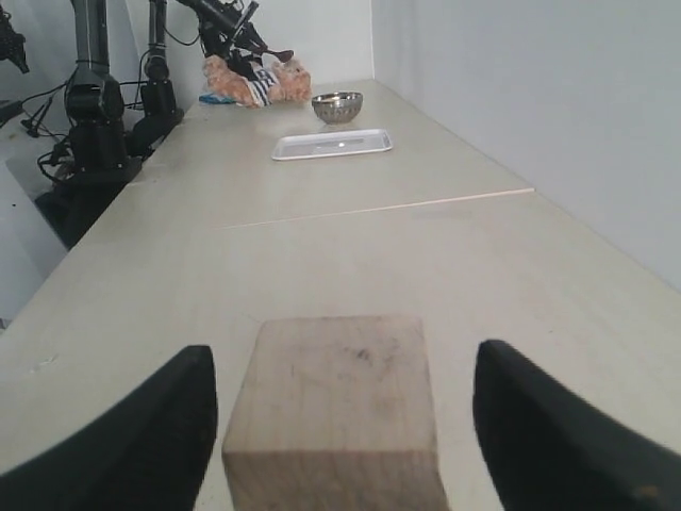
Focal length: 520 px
### What's the additional depth of the white tray at (332, 144) compared with the small cube at (335, 395)? A rough figure will do.
106 cm

### Need depth of the plush toy at (256, 80) from the camera. A rough figure will do.
156 cm

### What is the direct line distance between the small cube at (335, 395) and the white tray at (332, 144)? A rough figure will do.
108 cm

